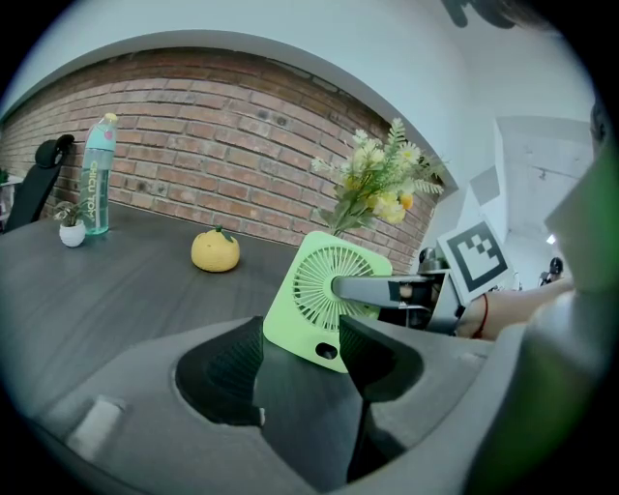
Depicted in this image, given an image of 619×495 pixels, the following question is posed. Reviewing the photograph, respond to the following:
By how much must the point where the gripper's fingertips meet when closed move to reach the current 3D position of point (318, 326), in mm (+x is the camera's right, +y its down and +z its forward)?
(8, 48, 58)

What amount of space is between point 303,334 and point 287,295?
0.173ft

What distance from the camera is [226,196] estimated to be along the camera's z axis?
46.9cm

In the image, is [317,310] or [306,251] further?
[306,251]

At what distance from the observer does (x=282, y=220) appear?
0.56m

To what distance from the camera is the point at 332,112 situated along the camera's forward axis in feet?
1.51

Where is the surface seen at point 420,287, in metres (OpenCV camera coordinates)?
(0.114, 0.043, 0.122)

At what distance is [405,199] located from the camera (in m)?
0.25

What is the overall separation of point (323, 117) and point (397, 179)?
0.49 meters

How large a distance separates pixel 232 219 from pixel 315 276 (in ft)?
1.45

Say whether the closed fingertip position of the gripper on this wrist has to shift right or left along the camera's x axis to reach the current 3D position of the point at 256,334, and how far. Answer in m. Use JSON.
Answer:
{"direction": "left", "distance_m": 0.038}

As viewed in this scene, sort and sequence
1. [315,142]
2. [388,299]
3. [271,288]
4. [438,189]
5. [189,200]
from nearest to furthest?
[388,299], [438,189], [271,288], [189,200], [315,142]

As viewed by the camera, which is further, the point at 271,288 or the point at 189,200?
the point at 189,200

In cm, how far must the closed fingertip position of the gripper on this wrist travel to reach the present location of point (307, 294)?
7.3

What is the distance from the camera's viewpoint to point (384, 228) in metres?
0.72

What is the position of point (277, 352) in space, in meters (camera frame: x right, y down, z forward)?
(-0.037, 0.135, 0.157)

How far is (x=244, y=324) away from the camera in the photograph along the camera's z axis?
0.07m

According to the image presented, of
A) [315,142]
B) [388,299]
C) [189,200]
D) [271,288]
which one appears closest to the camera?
[388,299]

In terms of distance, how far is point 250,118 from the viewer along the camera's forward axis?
1.308 feet

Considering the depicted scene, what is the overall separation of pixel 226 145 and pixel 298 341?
59.0 cm

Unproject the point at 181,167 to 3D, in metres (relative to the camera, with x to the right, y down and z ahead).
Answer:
(-0.440, -0.273, 0.385)

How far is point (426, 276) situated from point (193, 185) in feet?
2.12

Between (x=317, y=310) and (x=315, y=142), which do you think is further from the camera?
(x=315, y=142)

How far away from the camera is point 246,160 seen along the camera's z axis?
44.7 centimetres

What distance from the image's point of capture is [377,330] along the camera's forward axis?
0.06 metres

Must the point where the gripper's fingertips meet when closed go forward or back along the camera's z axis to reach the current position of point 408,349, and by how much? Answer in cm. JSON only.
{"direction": "back", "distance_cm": 6.6}

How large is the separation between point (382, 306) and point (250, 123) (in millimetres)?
623
